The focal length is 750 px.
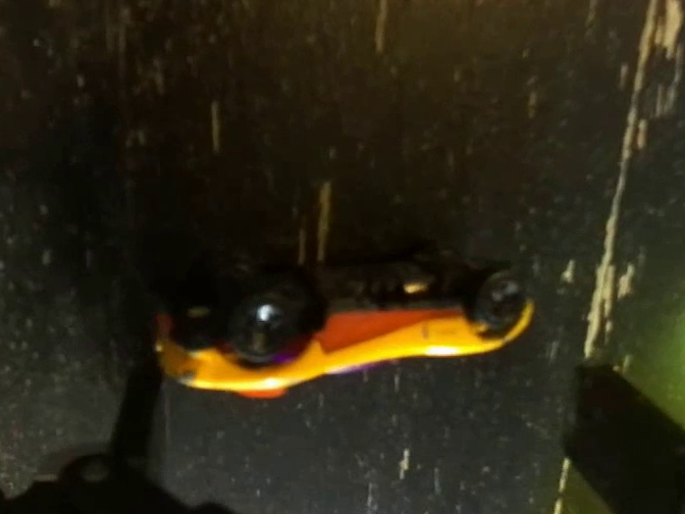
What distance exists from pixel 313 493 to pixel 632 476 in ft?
0.23

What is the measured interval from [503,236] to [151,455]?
0.09 m

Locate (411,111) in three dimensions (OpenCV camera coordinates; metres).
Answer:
(0.013, -0.029, 0.158)

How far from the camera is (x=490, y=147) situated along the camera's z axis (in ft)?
0.55

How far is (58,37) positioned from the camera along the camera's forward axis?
13.0 cm

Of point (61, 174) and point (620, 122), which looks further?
point (620, 122)

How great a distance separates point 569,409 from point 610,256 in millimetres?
40

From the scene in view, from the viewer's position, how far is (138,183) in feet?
0.47

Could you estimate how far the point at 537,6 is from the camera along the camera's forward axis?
0.16 metres

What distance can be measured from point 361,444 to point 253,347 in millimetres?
62

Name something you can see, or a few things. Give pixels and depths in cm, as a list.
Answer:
- orange car [353, 341]: 13.6 cm
- desk [388, 138]: 15.8 cm

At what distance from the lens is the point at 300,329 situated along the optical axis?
0.428ft

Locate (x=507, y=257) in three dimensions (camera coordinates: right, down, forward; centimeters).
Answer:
(3.6, 0.0, 17.6)

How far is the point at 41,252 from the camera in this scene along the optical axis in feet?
0.45

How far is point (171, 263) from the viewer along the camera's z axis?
0.15m

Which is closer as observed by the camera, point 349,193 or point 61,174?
point 61,174

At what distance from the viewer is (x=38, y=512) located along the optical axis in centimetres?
10.6

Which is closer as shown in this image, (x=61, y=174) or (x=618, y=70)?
(x=61, y=174)
